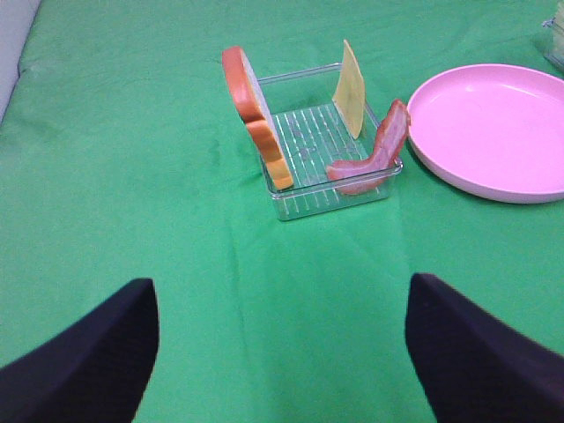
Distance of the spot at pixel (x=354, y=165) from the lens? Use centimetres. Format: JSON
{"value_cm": 47.8}
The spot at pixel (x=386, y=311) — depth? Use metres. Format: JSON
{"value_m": 0.374}
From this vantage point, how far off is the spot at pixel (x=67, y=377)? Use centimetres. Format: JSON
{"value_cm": 7.2}
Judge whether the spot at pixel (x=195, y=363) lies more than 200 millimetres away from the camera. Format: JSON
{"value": true}
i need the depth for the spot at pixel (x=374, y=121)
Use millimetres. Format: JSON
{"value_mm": 461}
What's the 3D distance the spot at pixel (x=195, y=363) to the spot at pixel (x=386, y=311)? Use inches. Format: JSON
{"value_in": 6.5}
